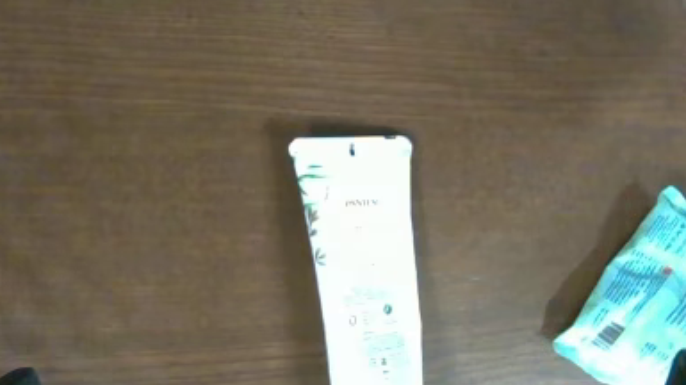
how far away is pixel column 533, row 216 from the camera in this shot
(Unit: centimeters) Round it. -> 38
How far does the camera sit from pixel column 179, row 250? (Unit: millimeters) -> 345
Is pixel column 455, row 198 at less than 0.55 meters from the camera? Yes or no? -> Yes.
